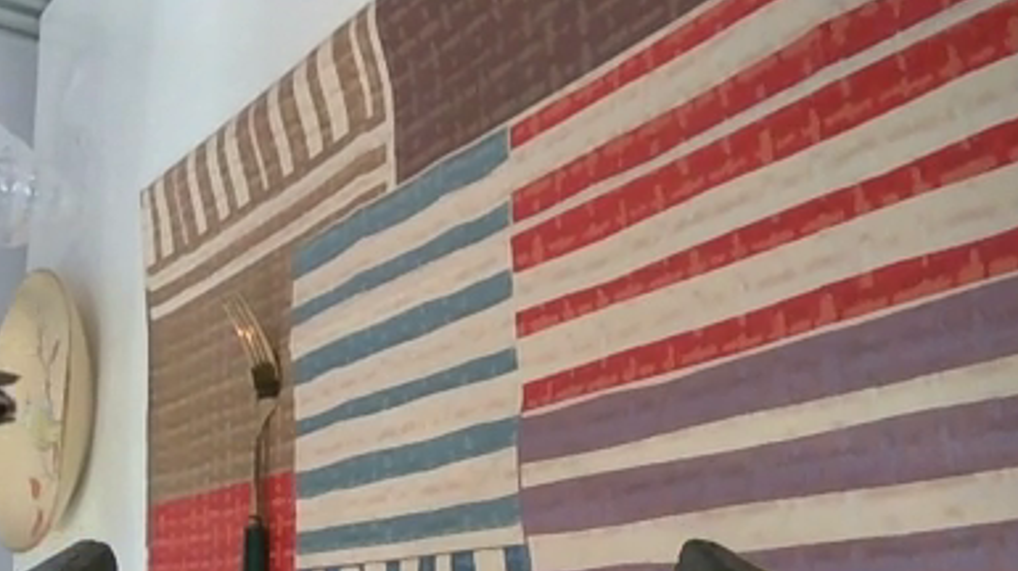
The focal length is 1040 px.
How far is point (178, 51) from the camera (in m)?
0.614
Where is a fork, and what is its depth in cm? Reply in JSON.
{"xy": [257, 350], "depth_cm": 49.6}
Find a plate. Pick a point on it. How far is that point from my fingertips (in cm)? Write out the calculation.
Where the fingertips would meet: at (391, 558), depth ≈ 14.9 cm
Plate: at (35, 456), depth ≈ 75.5 cm
Forward = object depth − fingertip depth = 75.5 − 14.9 = 60.6 cm
Right of the fingertips ≈ -26.8 cm
Down from the fingertips ≈ -0.6 cm
Total distance = √(forward² + right² + down²) = √(60.6² + (-26.8)² + (-0.6)²) = 66.3 cm
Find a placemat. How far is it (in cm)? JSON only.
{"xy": [762, 202], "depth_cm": 27.8}
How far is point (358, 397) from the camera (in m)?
0.431
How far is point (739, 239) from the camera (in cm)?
28.4
